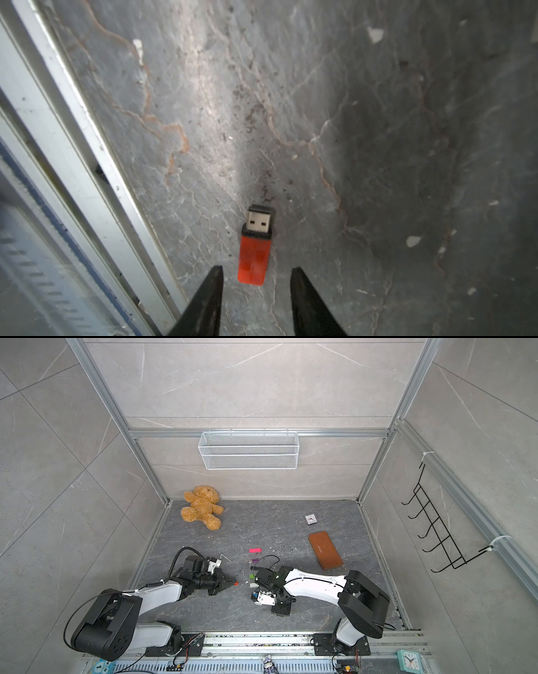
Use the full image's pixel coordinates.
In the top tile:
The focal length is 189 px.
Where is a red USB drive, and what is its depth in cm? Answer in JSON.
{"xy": [255, 252], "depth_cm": 11.0}
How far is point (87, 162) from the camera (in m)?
0.106
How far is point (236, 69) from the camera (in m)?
0.078
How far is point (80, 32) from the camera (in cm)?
7.8
